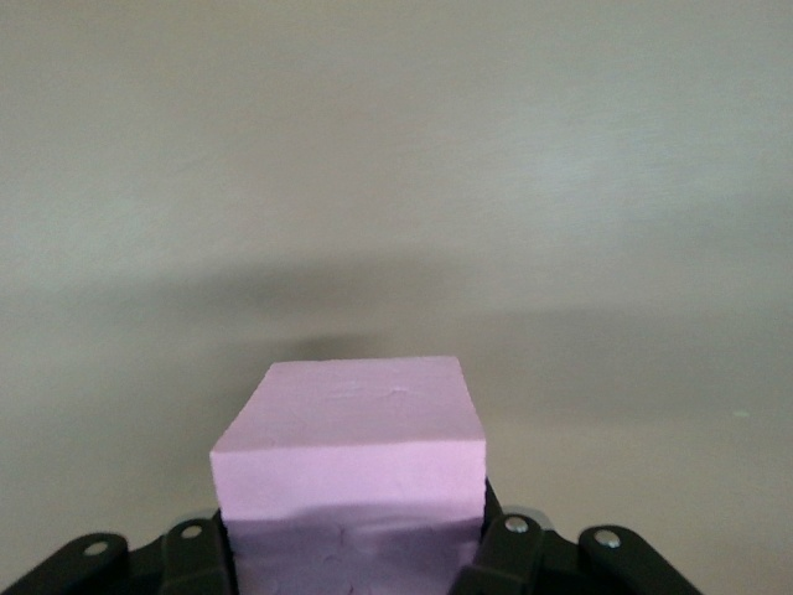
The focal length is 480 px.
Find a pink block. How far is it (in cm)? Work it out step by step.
Location: (348, 467)
Edge pixels: (214, 476), (485, 476)
Size in the image = 485 − 214 = 271 px
True size ≈ 6.2 cm
Depth = focal length × true size ÷ size in the image = 480 × 6.2 ÷ 271 = 11.0 cm
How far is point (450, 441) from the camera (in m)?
0.109
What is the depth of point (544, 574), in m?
0.102
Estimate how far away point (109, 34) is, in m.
0.269
